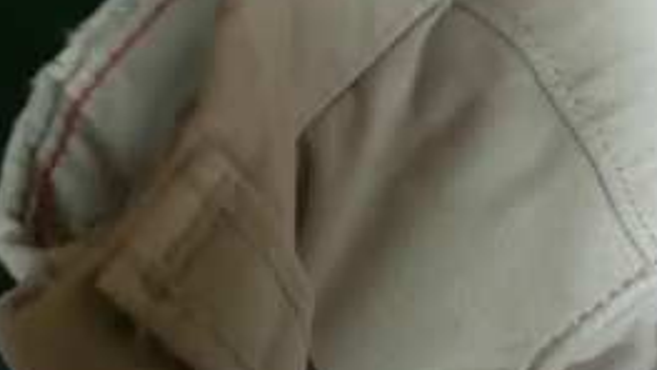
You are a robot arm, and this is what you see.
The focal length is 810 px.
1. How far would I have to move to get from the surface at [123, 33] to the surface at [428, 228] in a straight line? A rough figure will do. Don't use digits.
Five centimetres.
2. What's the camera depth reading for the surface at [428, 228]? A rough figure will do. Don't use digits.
Twelve centimetres.
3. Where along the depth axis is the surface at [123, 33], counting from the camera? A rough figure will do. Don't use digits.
Twelve centimetres.
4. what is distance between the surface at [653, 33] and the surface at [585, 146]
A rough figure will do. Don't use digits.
Two centimetres.
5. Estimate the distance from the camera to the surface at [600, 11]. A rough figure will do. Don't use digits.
Twelve centimetres.
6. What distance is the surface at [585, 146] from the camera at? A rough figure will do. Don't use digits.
Twelve centimetres.
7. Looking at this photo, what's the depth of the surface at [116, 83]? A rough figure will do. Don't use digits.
Twelve centimetres.
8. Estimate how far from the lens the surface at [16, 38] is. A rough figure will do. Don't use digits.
Thirteen centimetres.
